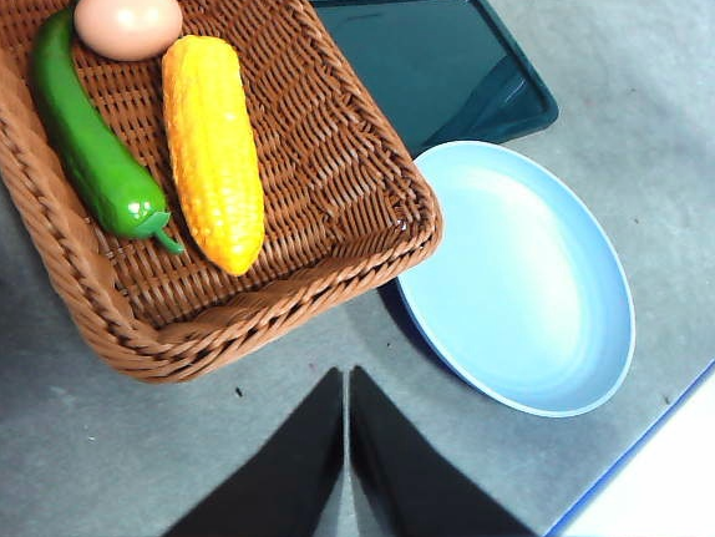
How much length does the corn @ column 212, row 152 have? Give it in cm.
13.4 cm
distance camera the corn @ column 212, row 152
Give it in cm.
28.6 cm
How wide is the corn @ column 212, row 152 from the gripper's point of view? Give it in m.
0.043 m
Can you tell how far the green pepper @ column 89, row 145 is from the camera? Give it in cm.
27.2 cm
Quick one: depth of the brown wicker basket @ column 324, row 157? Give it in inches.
13.7 in
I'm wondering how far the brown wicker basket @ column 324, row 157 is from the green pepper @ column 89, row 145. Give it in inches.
5.2 in
